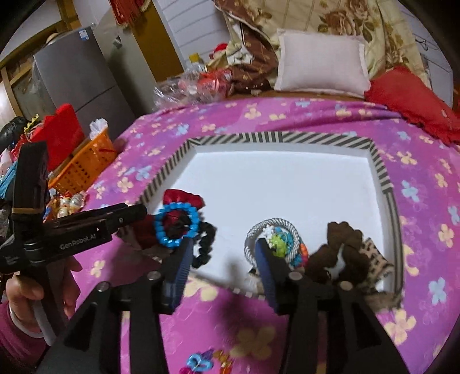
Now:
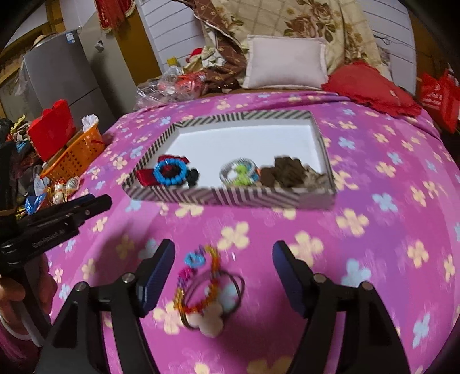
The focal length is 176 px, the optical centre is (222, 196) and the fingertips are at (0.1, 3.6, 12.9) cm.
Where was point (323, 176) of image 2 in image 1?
[389, 268]
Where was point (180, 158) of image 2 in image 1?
[193, 198]
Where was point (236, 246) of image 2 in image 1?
[254, 357]
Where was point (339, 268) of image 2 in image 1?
out of view
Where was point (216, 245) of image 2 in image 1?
[229, 351]
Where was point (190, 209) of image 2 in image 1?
[201, 288]
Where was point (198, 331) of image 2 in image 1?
out of view
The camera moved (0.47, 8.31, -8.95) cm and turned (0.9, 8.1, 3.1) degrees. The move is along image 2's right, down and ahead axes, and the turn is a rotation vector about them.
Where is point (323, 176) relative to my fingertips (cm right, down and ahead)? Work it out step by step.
Same point in image 1: (389, 268)
Lens distortion: too large to triangulate
Depth by eye ≈ 20.2 cm
Right of the camera ≈ 13.2 cm
Down from the camera ≈ -2.6 cm
From the fingertips = (right, down, depth) - fingertips = (13.2, -2.6, 20.2) - (0.1, 3.6, 12.9) = (13.1, -6.2, 7.3) cm
Is that point where the fingertips would close? no
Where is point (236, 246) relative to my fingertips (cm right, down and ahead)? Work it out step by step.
Same point in image 1: (254, 357)
Lens distortion: too large to triangulate
Depth by eye ≈ 19.4 cm
Right of the camera ≈ 1.6 cm
Down from the camera ≈ 5.7 cm
From the fingertips = (right, down, depth) - fingertips = (1.6, 5.7, 19.4) - (0.1, 3.6, 12.9) = (1.5, 2.1, 6.5) cm
Is that point where the fingertips would close? no
